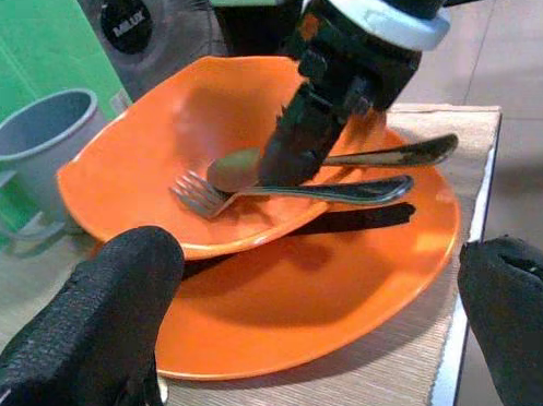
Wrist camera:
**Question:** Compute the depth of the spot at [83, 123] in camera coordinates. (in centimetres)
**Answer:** 28.3 cm

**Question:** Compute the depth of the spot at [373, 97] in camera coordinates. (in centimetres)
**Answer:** 19.4 cm

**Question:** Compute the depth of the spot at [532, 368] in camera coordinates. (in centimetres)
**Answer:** 7.2 cm

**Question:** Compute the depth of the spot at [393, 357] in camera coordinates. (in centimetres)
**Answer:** 19.5 cm

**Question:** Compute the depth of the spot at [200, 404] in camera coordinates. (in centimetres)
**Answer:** 20.4 cm

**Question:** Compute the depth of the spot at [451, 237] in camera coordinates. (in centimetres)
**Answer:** 21.1 cm

